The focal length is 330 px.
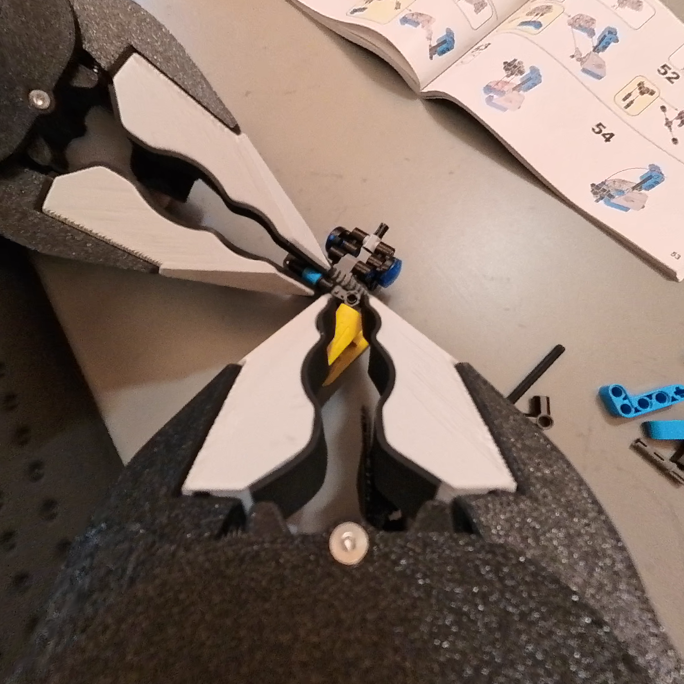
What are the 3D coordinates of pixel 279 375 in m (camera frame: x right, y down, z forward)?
(-0.016, 0.009, 0.091)

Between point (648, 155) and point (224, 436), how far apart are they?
25.2 cm

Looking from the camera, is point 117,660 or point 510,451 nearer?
point 117,660

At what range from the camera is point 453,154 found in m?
0.20

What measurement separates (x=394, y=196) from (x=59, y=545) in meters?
0.25

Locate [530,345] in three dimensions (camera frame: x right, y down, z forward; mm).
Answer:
(98, 1, 167)

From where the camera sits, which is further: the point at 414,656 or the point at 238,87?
the point at 238,87

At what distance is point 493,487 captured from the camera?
0.06 metres

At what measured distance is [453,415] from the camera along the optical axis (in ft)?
0.26

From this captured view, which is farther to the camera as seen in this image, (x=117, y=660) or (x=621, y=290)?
(x=621, y=290)

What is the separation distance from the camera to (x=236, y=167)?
0.424ft

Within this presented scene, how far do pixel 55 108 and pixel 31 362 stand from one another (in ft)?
0.47

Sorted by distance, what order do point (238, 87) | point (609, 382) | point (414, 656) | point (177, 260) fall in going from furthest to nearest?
point (238, 87), point (609, 382), point (177, 260), point (414, 656)

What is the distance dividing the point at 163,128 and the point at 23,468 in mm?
180

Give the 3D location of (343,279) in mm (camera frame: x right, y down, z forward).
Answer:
(1, -29, 153)

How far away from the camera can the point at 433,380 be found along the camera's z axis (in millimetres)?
88

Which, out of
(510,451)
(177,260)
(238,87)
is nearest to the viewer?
(510,451)

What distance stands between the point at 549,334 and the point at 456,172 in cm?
11.0

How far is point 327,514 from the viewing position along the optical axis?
166 mm

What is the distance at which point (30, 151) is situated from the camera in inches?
4.49

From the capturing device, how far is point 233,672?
1.63 inches

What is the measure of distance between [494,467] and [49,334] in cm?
25.2

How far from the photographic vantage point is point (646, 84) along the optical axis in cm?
17.9
